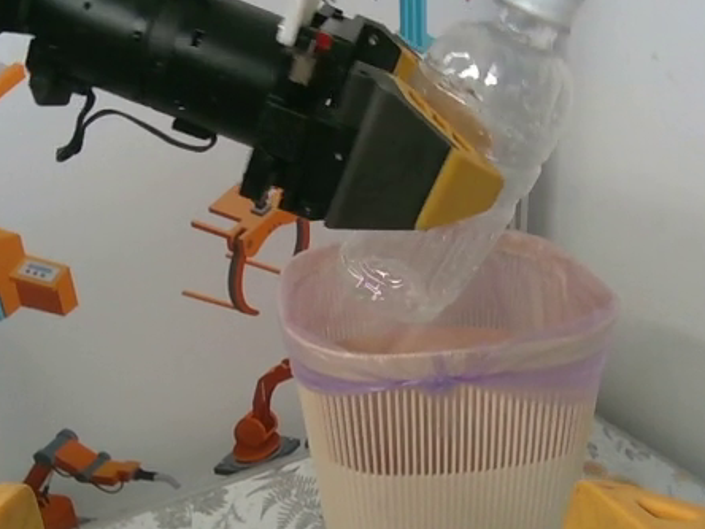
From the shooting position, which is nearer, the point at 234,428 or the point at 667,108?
the point at 667,108

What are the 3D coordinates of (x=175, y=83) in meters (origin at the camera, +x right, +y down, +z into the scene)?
(-0.070, -0.072, 0.246)

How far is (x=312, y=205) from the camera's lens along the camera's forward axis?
0.254m

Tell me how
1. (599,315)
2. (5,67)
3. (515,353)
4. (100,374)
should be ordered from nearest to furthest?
(515,353), (599,315), (5,67), (100,374)

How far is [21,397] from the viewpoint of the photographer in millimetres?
671

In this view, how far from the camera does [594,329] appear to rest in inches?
16.78

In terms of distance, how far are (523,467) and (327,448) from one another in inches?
5.55

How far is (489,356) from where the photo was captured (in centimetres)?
40.8

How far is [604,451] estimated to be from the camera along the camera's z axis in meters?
0.770

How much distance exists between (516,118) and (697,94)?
0.536 m

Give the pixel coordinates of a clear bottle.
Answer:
(507, 65)

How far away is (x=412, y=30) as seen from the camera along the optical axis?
0.764 meters

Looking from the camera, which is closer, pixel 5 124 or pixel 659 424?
pixel 5 124

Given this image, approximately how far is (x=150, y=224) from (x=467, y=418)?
42.6cm

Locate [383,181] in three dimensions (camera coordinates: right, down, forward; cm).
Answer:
(1.1, -3.1, 24.3)

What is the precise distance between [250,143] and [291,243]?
0.517m

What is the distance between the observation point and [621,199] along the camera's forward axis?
80.5 centimetres

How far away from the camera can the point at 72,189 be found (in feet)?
2.090
